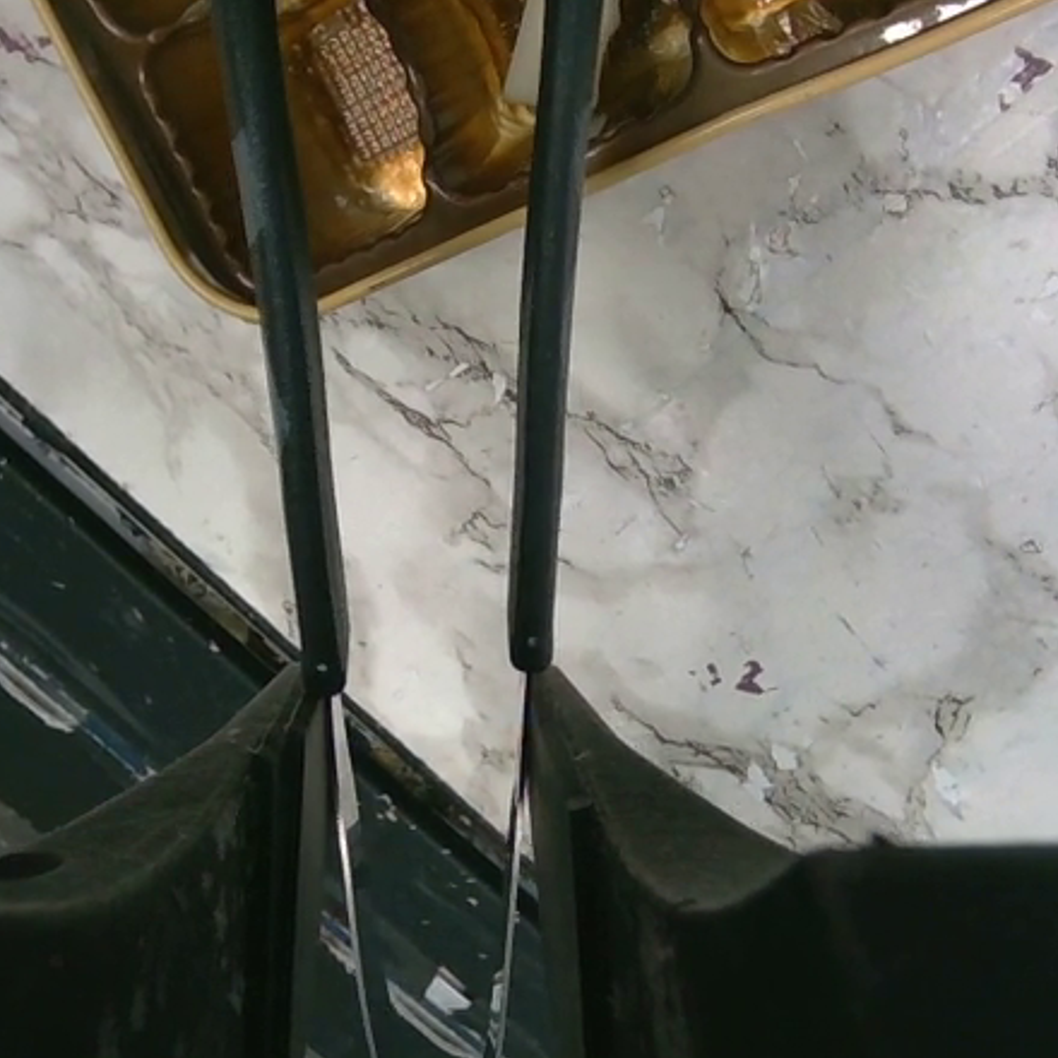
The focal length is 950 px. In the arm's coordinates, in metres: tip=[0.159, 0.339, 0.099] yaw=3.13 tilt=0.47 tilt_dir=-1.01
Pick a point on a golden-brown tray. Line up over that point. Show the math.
Golden-brown tray: at (684, 68)
Spot straight below the gripper: (541, 484)
Gap right in the picture ≈ 0.030 m
Gap up in the picture ≈ 0.086 m
Picture right, in the arm's axes = (cos(yaw), sin(yaw)) = (cos(3.13), sin(3.13)) = (-1.000, 0.012)
Picture up, in the arm's axes = (-sin(yaw), cos(yaw)) = (-0.012, -1.000)
Move = gap right * picture right + gap up * picture up = 0.030 * (-1.000, 0.012) + 0.086 * (-0.012, -1.000) = (-0.031, -0.086) m
Target = tip + move = (0.159, 0.339) + (-0.031, -0.086) = (0.128, 0.253) m
Length of the move = sqrt((-0.031)^2 + (-0.086)^2) = 0.091 m
Already lined up (within 0.02 m)? 0.091 >= 0.02, so no
